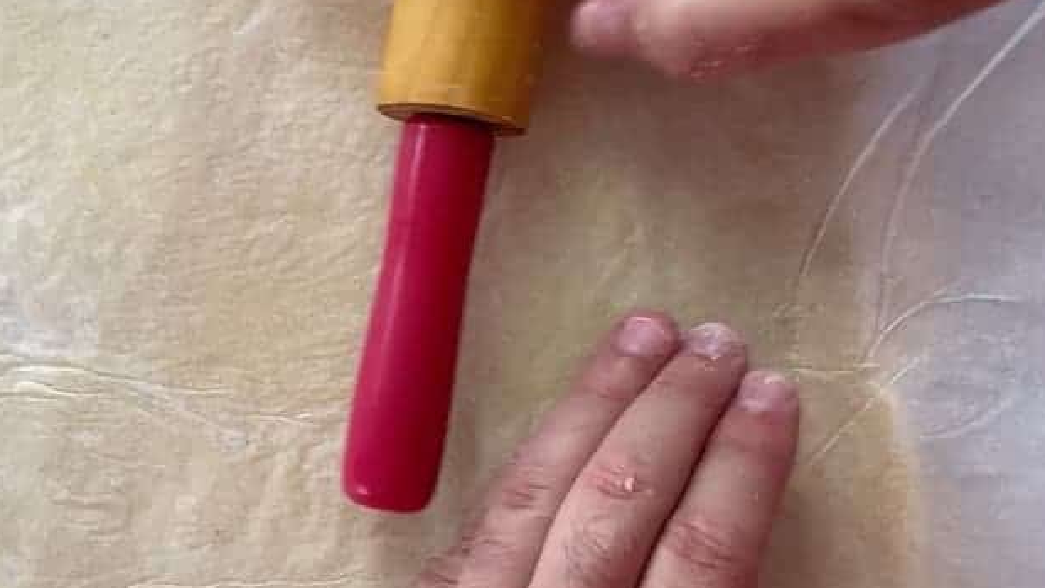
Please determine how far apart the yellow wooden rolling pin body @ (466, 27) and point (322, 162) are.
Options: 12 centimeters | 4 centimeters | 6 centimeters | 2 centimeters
6 centimeters
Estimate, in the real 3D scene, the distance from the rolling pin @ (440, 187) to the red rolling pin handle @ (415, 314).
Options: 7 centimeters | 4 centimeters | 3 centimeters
3 centimeters
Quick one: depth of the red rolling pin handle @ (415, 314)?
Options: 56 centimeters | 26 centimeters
56 centimeters
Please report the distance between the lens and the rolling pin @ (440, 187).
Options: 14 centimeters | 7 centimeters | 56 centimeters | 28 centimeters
56 centimeters
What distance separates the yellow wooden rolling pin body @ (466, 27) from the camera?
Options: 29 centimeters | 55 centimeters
55 centimeters
